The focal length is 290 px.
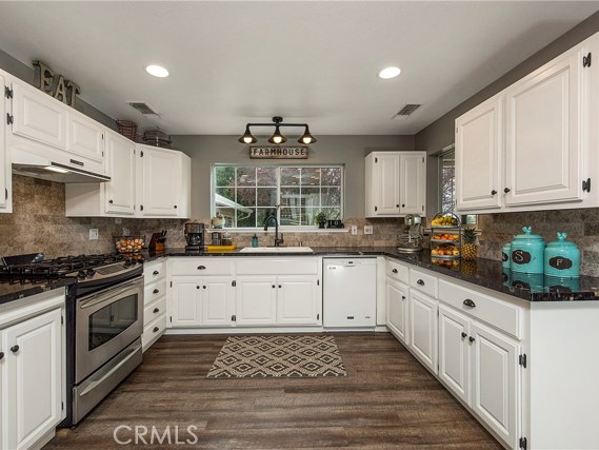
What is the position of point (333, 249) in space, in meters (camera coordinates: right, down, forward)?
(0.40, 0.30, 3.55)

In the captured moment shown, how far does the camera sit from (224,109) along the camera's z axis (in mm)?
2904

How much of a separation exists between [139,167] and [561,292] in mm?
3539

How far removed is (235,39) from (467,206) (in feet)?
6.79

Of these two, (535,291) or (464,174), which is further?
(464,174)

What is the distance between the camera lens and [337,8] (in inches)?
62.1

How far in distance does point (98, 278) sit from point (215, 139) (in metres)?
2.47

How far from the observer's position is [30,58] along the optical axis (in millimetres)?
1960

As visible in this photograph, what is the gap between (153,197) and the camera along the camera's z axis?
10.5 ft

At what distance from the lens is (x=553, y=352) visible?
1.39 metres

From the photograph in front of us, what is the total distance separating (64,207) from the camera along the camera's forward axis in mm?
2489

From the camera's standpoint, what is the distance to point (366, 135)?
153 inches

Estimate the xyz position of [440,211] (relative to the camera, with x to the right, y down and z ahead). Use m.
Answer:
(1.69, -0.17, 3.54)

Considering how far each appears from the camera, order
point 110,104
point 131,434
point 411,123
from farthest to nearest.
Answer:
point 411,123
point 110,104
point 131,434

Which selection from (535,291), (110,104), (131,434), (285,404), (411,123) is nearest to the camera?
(535,291)

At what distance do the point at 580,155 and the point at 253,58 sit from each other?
6.53 feet

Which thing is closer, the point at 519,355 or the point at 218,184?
the point at 519,355

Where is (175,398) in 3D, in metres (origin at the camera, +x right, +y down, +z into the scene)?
(-0.89, 1.23, 1.99)

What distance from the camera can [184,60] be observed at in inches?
80.0

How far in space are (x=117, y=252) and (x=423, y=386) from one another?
10.7 ft

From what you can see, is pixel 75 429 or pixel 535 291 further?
pixel 75 429

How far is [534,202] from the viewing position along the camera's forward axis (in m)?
1.72

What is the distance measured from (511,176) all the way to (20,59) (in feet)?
11.4
